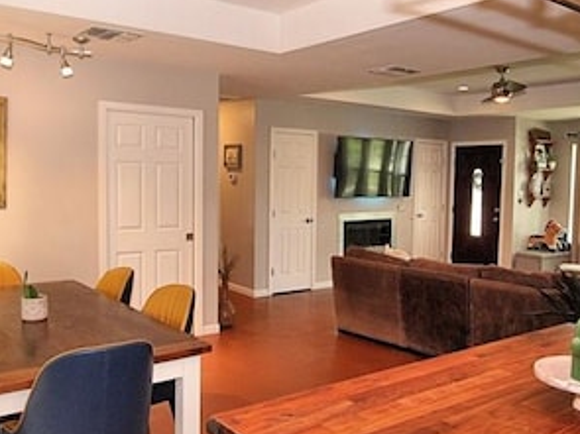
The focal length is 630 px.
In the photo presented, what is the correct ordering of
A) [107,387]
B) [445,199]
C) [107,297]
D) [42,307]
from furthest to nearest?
1. [445,199]
2. [107,297]
3. [42,307]
4. [107,387]

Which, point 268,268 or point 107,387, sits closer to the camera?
point 107,387

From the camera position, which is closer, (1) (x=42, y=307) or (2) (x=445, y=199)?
(1) (x=42, y=307)

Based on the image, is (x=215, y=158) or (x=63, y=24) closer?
(x=63, y=24)

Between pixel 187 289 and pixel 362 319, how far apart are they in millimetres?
2574

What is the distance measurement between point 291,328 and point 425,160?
435cm

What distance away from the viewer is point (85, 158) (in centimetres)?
508

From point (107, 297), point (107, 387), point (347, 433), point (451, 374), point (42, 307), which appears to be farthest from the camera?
point (107, 297)

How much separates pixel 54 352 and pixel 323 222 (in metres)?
5.86

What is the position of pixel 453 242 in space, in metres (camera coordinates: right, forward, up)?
(2.57, 9.67, -0.40)

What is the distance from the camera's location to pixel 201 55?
483cm

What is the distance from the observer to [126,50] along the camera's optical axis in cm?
473

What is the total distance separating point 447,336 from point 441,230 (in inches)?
200

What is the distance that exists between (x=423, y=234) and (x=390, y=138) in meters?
1.66

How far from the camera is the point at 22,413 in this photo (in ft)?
7.77

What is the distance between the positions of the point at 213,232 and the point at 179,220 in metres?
0.35

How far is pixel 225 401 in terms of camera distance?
4.13 metres

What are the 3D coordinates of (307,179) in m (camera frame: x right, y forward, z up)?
(0.25, 8.06, 0.47)

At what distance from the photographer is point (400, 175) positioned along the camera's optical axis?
348 inches

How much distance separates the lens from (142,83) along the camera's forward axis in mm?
5290

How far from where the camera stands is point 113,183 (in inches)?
205

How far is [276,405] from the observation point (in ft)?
5.39

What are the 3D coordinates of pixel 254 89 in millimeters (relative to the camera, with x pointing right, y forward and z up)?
(-346, 6581, 1314)
